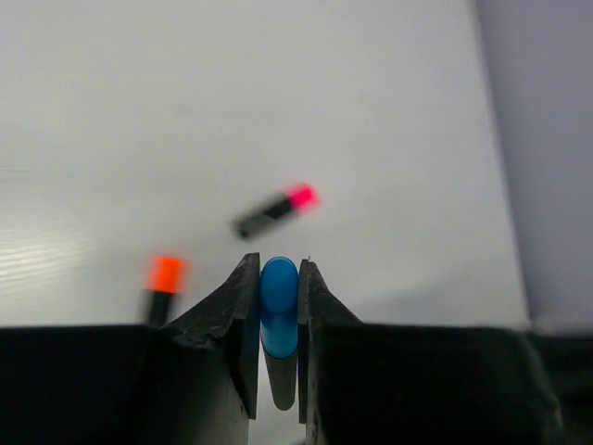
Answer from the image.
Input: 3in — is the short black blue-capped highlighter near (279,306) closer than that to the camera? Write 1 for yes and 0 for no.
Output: 0
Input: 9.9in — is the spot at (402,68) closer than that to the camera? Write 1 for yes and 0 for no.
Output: 0
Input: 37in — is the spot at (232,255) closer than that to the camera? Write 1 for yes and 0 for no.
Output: 1
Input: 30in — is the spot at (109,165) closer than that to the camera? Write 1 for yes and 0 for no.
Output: 1
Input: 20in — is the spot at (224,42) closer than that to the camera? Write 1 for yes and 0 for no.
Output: 1
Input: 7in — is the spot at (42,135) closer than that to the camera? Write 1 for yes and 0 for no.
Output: 0
